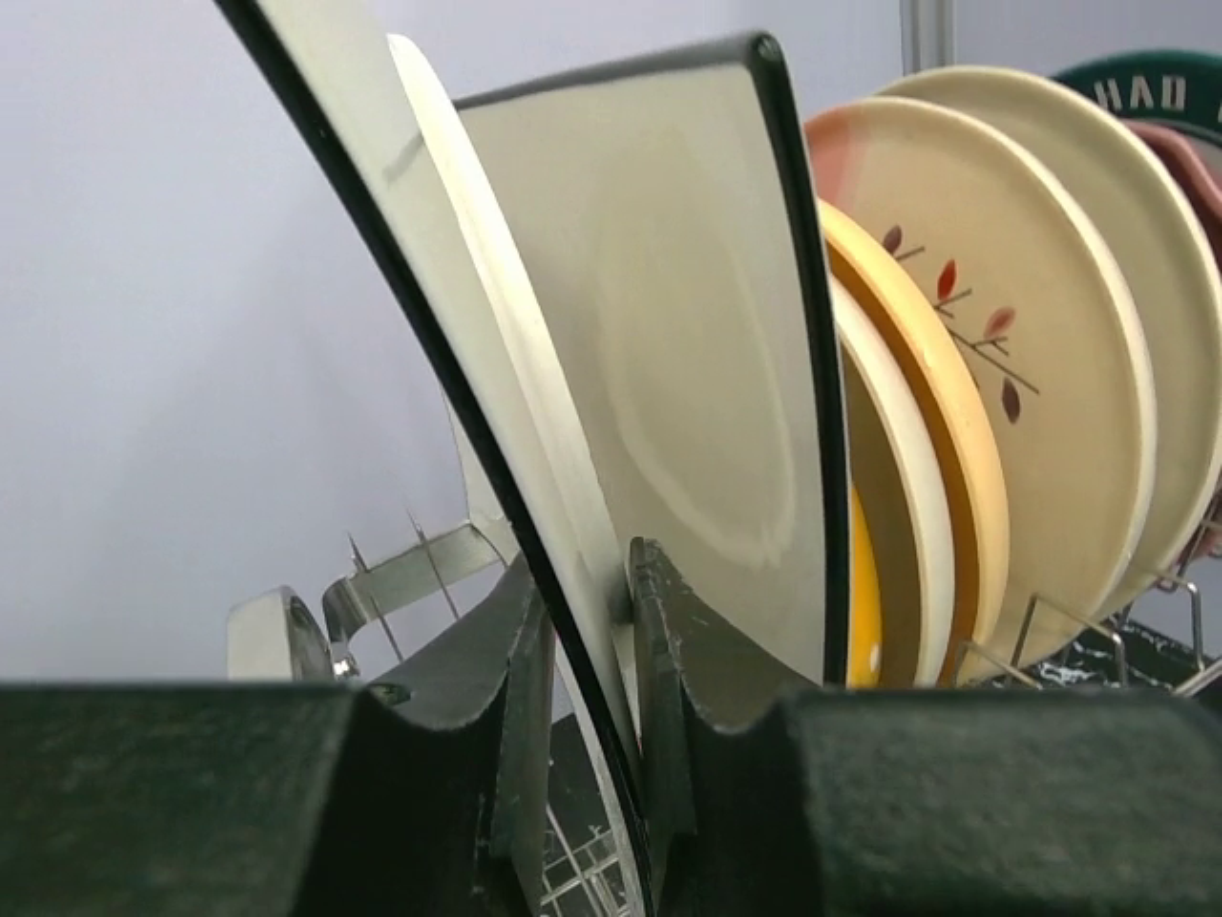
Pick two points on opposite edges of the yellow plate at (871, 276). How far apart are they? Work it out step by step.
Physical size ≈ 10.7 cm
Edge pixels: (884, 249), (988, 635)
Apparent size = √((988 - 884)² + (635 - 249)²) = 400 px
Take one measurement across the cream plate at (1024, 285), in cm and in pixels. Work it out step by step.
Physical size ≈ 15.2 cm
Edge pixels: (921, 103), (1107, 597)
Apparent size = √((1107 - 921)² + (597 - 103)²) = 528 px
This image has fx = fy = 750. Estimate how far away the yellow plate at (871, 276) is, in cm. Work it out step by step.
Distance = focal length · physical size / apparent size = 750 · 10.7 / 400 = 20.1 cm
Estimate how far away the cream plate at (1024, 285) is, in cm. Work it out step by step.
Distance = focal length · physical size / apparent size = 750 · 15.2 / 528 = 21.6 cm
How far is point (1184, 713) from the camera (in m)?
0.034
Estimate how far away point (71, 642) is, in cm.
49.7
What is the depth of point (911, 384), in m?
0.182
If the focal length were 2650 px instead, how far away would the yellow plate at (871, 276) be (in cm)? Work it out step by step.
Distance = focal length · physical size / apparent size = 2650 · 10.7 / 400 = 70.9 cm
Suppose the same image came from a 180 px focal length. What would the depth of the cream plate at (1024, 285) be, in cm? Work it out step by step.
Distance = focal length · physical size / apparent size = 180 · 15.2 / 528 = 5.2 cm
